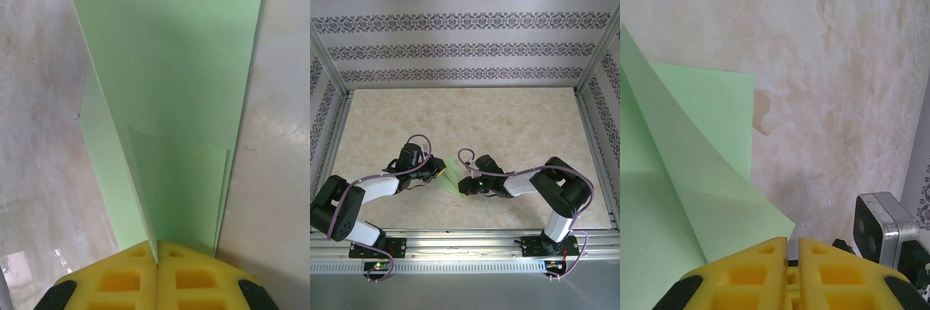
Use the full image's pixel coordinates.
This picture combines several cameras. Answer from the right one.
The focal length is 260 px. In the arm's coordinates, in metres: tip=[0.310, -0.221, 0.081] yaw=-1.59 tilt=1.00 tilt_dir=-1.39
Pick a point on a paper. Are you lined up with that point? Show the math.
Paper: at (653, 194)
Where the gripper would land if lowered vertically: (695, 208)
Error right in the picture ≈ -0.014 m
Error up in the picture ≈ 0.011 m
Picture right, in the arm's axes = (cos(yaw), sin(yaw)) = (cos(-1.59), sin(-1.59)) = (-0.019, -1.000)
Picture up, in the arm's axes = (-sin(yaw), cos(yaw)) = (1.000, -0.019)
Move = error right × picture right + error up × picture up = -0.014 × (-0.019, -1.000) + 0.011 × (1.000, -0.019) = (0.011, 0.014) m
Target = tip + move = (0.310, -0.221) + (0.011, 0.014) = (0.321, -0.207) m
Distance to move = √(0.011² + 0.014²) = 0.018 m
Lined up (within 0.02 m)? 0.018 < 0.02, so yes
